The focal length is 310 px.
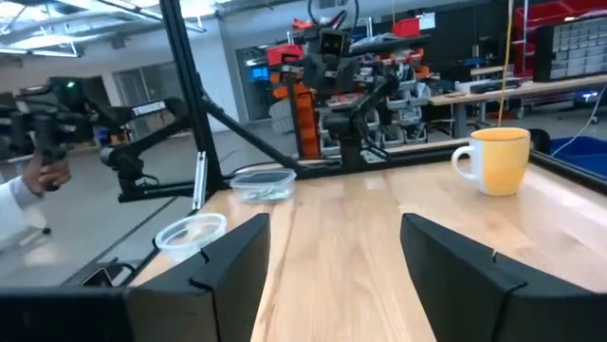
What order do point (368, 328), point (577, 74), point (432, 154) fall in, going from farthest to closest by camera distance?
point (577, 74) > point (432, 154) > point (368, 328)

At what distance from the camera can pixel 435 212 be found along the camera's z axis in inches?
19.88

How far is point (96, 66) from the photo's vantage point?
4.610 metres

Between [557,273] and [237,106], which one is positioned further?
[237,106]

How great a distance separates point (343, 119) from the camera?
72.2cm

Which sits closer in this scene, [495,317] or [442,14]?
[495,317]

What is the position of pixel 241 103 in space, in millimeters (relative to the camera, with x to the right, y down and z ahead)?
(-1033, -1191, 5033)

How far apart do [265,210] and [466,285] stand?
0.568 meters

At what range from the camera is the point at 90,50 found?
4.555m

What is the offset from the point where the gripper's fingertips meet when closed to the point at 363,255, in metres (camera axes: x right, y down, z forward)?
(0.069, 0.088, 0.313)

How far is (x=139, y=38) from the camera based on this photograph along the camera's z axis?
463.8cm

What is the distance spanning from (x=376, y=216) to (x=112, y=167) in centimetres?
64.3

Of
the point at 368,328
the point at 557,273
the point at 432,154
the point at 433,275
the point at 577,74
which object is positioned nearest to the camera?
the point at 433,275

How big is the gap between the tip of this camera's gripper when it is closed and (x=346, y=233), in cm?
38.5

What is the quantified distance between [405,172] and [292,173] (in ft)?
0.849

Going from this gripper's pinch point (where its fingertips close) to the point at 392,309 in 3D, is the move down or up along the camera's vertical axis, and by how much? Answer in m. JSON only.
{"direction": "down", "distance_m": 0.118}

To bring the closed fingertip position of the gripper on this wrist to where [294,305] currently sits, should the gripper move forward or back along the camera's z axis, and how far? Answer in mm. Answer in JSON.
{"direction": "forward", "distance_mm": 239}

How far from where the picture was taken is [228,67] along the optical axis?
4953 millimetres

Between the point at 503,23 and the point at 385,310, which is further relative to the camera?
the point at 503,23

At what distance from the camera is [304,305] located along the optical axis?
345 mm

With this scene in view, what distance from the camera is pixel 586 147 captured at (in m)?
2.904

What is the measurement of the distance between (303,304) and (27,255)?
297.0 cm

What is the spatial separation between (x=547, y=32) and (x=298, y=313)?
9.062 feet

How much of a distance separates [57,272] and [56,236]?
78.2 centimetres

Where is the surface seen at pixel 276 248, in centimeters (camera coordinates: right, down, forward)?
(-4.4, 11.0, 47.5)

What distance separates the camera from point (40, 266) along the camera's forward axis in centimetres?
215.9

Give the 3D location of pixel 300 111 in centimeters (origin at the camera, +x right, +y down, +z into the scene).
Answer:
(-4.8, -63.5, 304.3)
